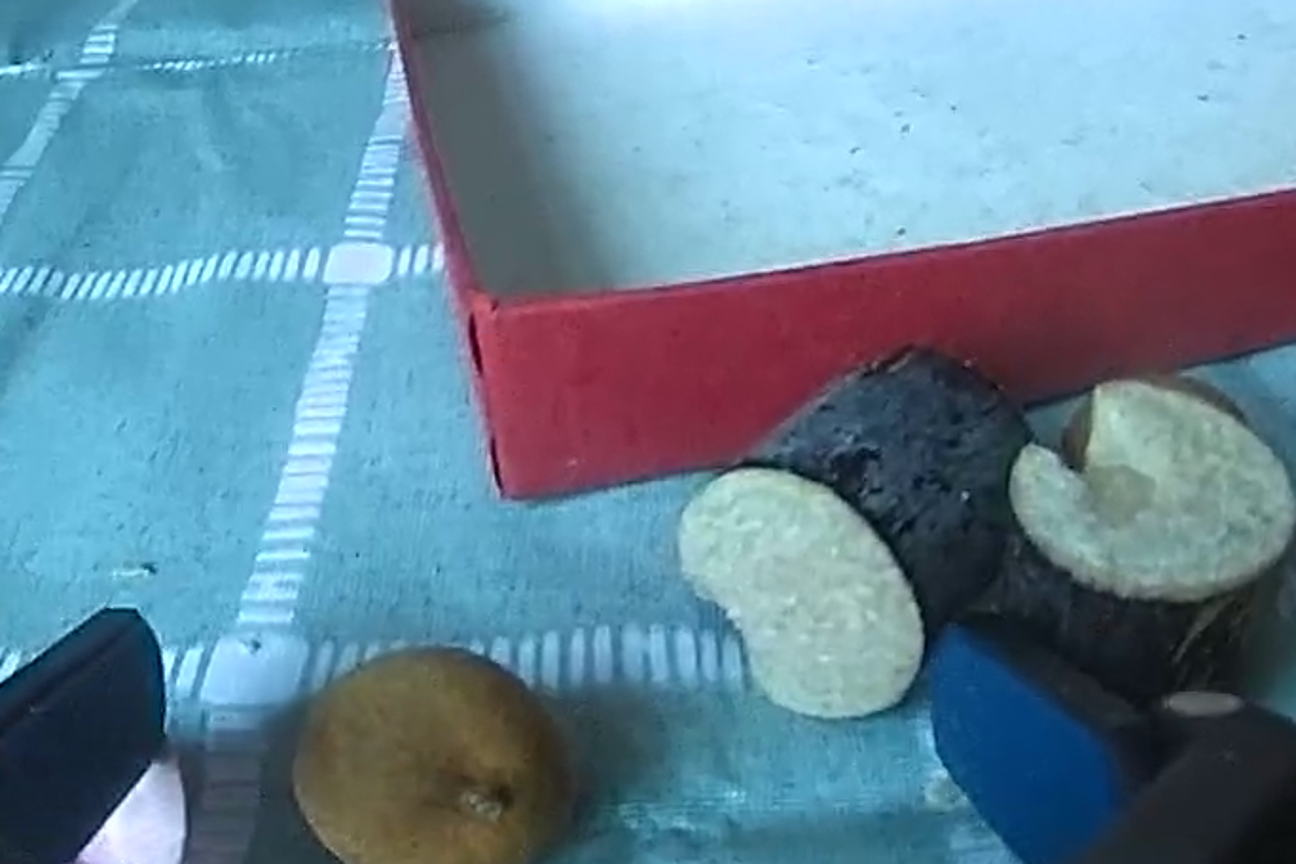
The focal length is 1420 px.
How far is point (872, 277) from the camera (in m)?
0.183
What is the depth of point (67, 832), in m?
0.115
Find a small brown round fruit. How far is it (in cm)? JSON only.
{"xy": [427, 758], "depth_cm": 13.5}
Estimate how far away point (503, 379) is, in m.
0.186
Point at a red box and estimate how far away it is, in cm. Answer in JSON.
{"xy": [1069, 108], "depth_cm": 27.9}
